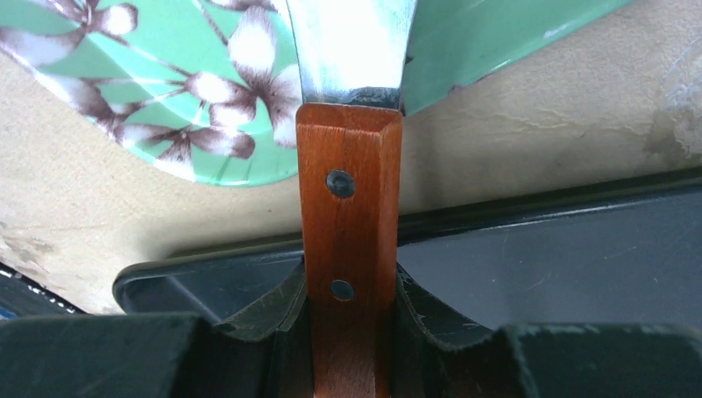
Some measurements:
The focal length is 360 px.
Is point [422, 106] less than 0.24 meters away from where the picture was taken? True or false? True
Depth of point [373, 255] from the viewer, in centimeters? Maybe 8.9 centimeters.
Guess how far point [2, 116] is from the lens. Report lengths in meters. It's roughly 0.144 meters from the lens.
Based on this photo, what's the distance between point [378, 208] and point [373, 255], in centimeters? 1.3 centimeters
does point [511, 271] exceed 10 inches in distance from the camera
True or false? False
